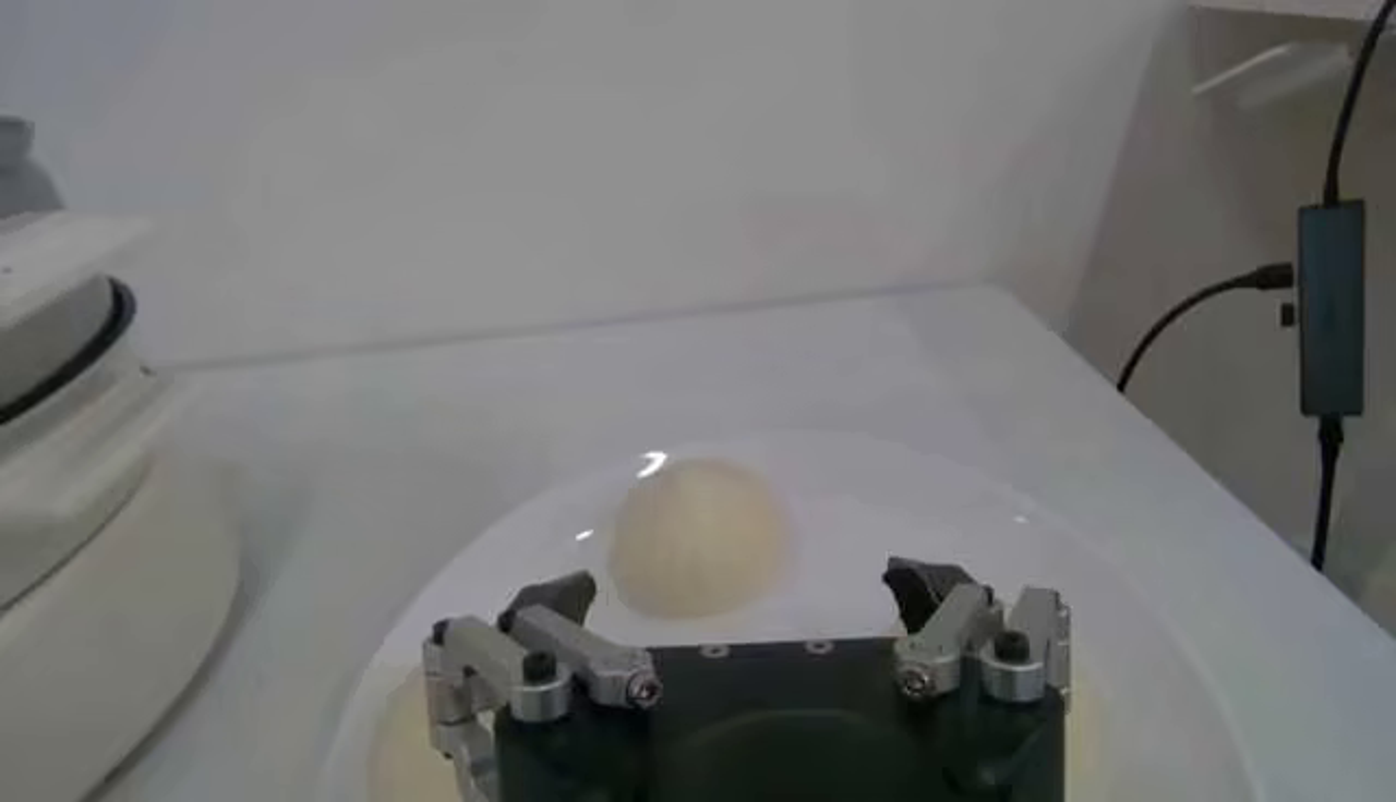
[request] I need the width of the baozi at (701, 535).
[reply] 8.7 cm
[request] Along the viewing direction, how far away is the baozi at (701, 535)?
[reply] 34.1 cm
